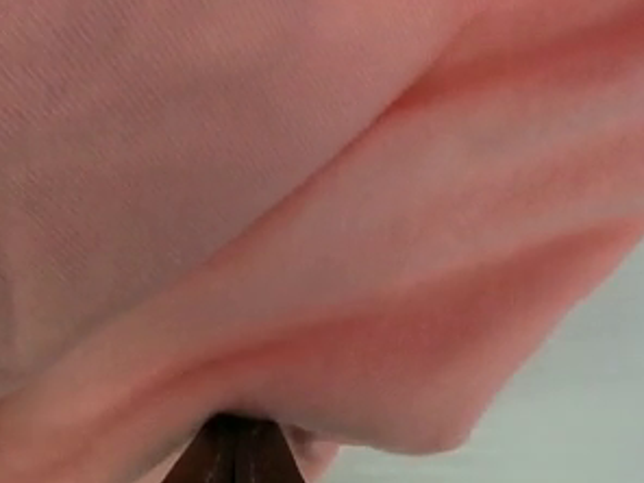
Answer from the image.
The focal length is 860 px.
Query: Please compute the straight-line distance between the point at (577,368) and the cloth at (11,133).
Result: approx 10.7 cm
Query: What's the depth of the cloth at (11,133) in this frame?
Result: Approximately 8.4 cm.
Query: depth of the point at (214,68)
Result: It's roughly 9.3 cm from the lens.
Query: Estimate the camera's range to the point at (40,475).
Result: It's 12.7 cm away.
Query: Which is at a greater distance from the camera, the point at (53,179) or the point at (318,471)?
Result: The point at (318,471).
Query: Assess if the point at (20,403) is at a larger distance from the camera than the point at (577,368).
Result: No
Query: How far is the point at (98,142) from me, looking through this camera?
Result: Estimated at 9.1 cm.
